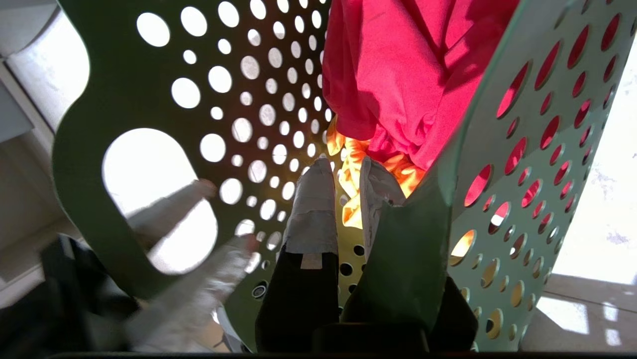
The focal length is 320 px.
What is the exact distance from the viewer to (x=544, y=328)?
19.83 inches

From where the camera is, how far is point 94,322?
0.19 metres

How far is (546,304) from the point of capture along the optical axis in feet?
1.58

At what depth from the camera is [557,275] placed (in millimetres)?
445
